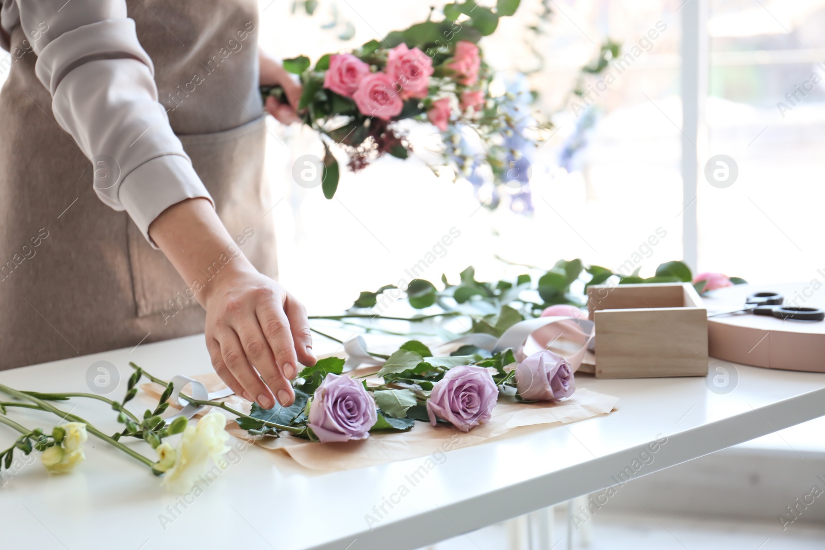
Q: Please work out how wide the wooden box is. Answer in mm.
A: 137 mm
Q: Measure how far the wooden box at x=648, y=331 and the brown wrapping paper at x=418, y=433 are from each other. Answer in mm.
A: 309 mm
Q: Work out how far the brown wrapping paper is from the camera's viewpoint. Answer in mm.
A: 1096 mm
